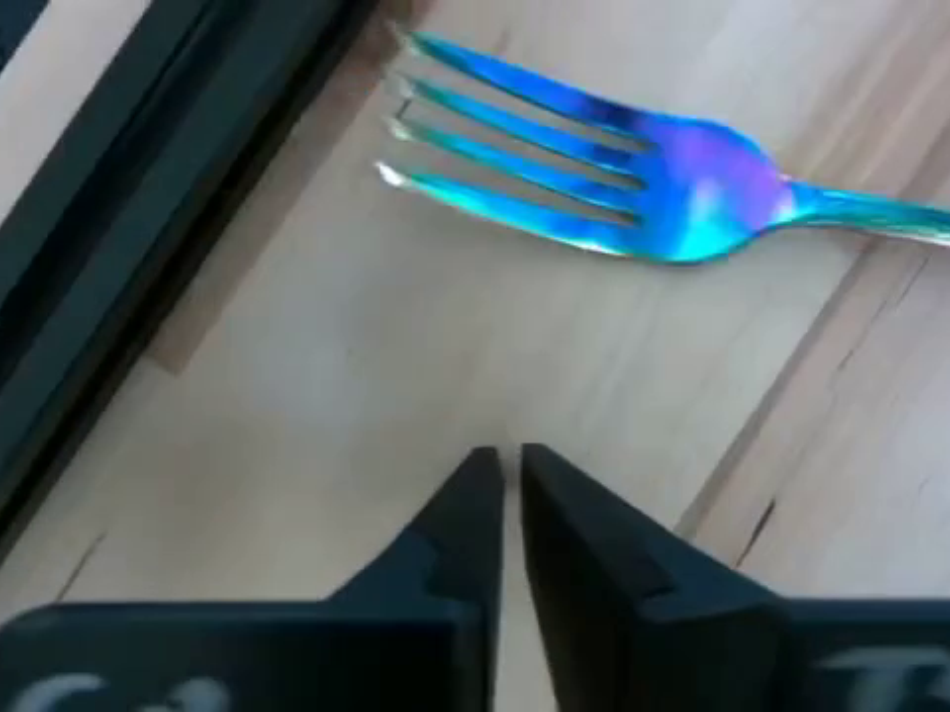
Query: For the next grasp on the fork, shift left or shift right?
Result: right
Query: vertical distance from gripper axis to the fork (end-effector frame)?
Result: 4.6 centimetres up
